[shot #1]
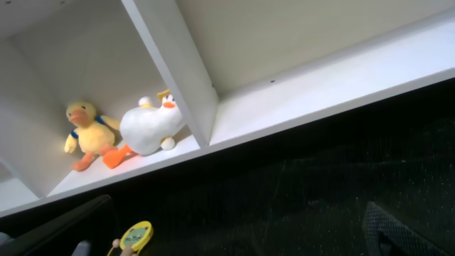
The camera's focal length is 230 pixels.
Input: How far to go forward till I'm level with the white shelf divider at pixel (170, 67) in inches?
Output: 8.6 inches
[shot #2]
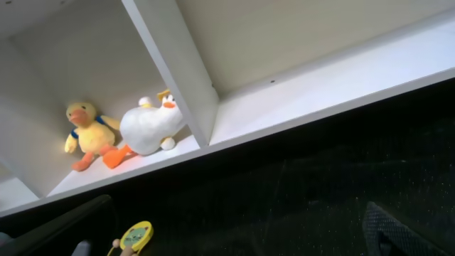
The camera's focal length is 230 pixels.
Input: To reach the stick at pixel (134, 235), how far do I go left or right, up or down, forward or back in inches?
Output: 5.6 inches to the left, then 9.1 inches down, then 6.1 inches forward
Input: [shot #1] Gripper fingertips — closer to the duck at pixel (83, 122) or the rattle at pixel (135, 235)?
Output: The rattle
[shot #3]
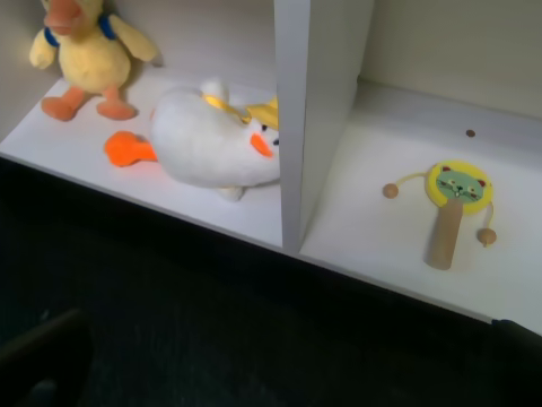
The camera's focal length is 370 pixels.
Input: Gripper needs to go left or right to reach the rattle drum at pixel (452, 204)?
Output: Right
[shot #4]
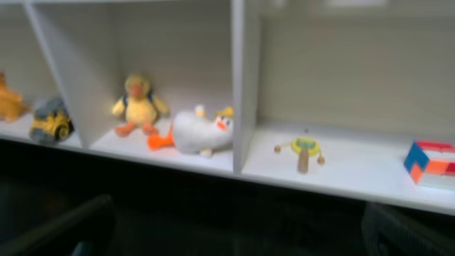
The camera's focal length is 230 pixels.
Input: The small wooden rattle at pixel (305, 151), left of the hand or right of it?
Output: Right
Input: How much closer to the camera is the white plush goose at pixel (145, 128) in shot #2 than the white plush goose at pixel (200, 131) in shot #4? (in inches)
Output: 2.4 inches
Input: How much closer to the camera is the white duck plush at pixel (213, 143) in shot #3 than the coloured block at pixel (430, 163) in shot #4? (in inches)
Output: 2.5 inches
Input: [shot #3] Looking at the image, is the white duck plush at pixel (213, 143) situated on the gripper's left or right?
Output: Left
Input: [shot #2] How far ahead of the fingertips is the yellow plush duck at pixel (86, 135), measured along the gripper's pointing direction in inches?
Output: 12.1 inches
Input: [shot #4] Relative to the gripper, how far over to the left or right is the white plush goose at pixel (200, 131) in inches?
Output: 2.0 inches to the left
